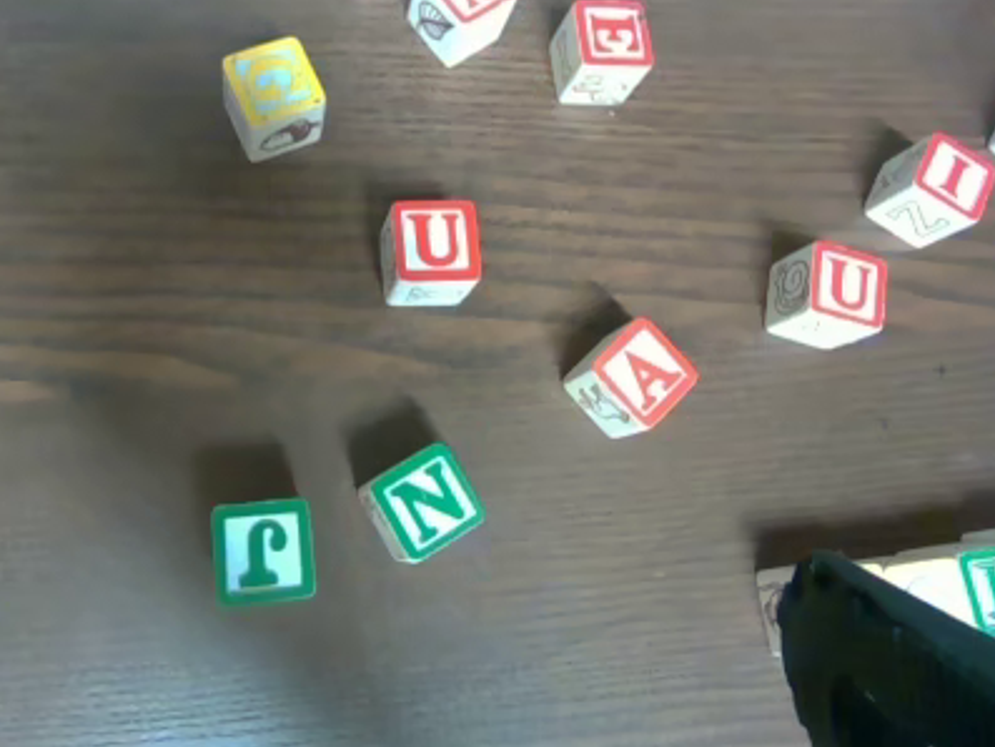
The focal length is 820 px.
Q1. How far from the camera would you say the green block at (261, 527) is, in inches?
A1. Its depth is about 10in.

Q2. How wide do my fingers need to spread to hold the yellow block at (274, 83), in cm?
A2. About 3cm, judging by the image.

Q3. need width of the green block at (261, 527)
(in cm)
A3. My estimate is 3cm.

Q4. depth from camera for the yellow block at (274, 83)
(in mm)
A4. I'd estimate 296mm.

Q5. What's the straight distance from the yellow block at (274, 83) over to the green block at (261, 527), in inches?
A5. Just about 6in.

